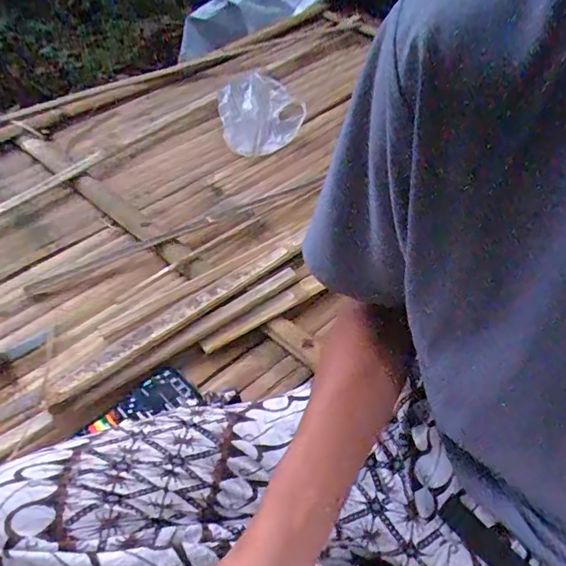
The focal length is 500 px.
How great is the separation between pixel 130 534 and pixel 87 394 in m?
0.256

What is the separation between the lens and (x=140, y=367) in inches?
24.64

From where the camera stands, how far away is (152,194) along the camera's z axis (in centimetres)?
87.9

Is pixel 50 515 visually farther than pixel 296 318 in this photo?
No

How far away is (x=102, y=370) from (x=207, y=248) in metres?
0.255

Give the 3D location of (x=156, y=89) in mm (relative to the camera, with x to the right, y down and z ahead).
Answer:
(-259, -398, 1028)

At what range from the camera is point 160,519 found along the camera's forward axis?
15.21 inches

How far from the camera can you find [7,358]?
2.170ft

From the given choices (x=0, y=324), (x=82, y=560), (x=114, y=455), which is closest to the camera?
(x=82, y=560)

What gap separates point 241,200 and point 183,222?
0.112 m

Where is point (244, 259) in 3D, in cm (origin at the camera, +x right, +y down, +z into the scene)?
(-5.9, -3.5, 75.5)

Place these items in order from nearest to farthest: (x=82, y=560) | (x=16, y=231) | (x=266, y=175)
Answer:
(x=82, y=560)
(x=16, y=231)
(x=266, y=175)

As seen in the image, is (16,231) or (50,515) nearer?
(50,515)

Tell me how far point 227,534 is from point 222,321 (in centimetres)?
32.2

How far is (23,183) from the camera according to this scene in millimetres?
896

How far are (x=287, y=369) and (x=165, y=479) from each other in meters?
0.280

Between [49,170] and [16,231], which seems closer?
[16,231]

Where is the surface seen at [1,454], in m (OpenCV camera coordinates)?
(-0.312, 0.191, 0.555)

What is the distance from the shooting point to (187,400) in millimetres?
616

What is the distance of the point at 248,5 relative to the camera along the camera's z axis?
4.428 ft

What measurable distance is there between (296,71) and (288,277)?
56.8 centimetres

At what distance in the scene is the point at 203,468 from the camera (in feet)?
1.362

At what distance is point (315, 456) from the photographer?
34.0 cm
